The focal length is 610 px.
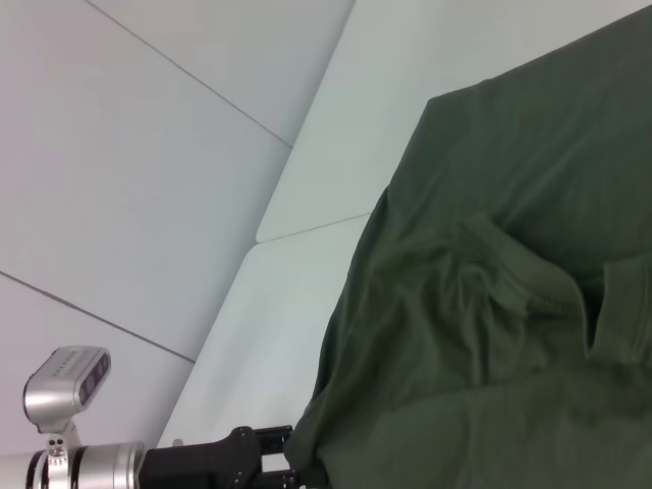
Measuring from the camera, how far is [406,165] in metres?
0.673

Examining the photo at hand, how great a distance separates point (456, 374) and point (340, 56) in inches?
28.36

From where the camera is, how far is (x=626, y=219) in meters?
0.411

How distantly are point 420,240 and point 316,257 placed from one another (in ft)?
0.659

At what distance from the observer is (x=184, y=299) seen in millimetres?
923

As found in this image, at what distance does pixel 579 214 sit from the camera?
0.445 metres

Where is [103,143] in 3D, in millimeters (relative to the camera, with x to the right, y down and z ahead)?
(-322, -146, 876)

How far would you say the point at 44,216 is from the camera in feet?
2.711

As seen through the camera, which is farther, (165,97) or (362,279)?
(165,97)

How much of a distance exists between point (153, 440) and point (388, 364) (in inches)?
19.66

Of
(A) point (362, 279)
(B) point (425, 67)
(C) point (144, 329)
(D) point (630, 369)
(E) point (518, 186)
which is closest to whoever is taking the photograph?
(D) point (630, 369)

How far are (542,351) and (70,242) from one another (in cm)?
65.9

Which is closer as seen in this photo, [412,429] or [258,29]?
[412,429]

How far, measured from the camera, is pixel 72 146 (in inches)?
33.56

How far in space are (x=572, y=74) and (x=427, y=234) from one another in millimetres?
184

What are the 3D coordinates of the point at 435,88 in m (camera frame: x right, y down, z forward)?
(0.120, -0.184, 0.718)

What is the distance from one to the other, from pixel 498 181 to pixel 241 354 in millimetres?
413

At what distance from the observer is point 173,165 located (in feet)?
3.046

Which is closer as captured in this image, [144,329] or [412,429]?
[412,429]

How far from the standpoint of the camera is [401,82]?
79.9cm

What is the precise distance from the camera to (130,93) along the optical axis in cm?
90.2

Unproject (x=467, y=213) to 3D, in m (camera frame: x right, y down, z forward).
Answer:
(0.120, -0.030, 0.548)

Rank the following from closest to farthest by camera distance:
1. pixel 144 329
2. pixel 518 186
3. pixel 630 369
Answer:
pixel 630 369 < pixel 518 186 < pixel 144 329
